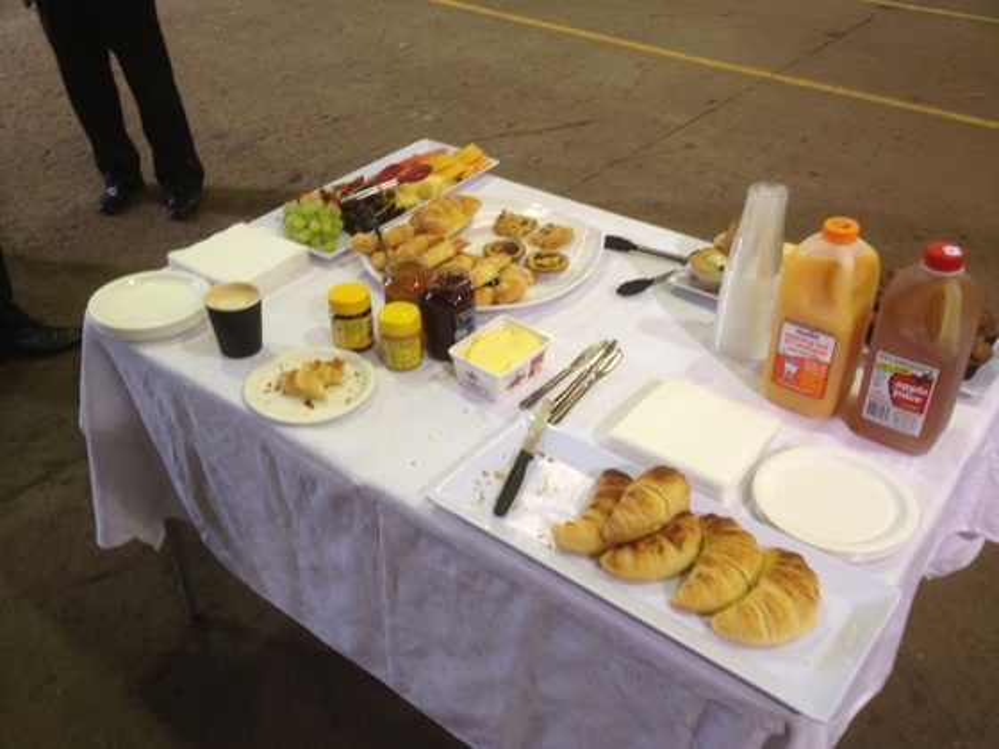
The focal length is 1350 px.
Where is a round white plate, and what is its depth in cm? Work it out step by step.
Location: (544, 280)
Edge pixels: (363, 255), (598, 259)
Size in pixels = √((598 − 363)² + (259 − 255)²) = 235 px
Actual size ≈ 33.7 cm
Distance = focal length × actual size / size in pixels = 1350 × 33.7 / 235 = 193.6 cm
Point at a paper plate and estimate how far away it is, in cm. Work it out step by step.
Location: (835, 502)
Edge pixels: (755, 477), (916, 526)
Size in pixels = √((916 − 755)² + (526 − 477)²) = 168 px
Actual size ≈ 18.1 cm
Distance = focal length × actual size / size in pixels = 1350 × 18.1 / 168 = 145.4 cm
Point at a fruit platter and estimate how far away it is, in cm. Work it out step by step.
Location: (375, 195)
Edge pixels: (257, 227), (482, 150)
Size in pixels = √((482 − 257)² + (227 − 150)²) = 238 px
Actual size ≈ 35.8 cm
Distance = focal length × actual size / size in pixels = 1350 × 35.8 / 238 = 203.1 cm
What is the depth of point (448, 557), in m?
1.468
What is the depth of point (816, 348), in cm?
152.0
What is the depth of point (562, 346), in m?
1.732
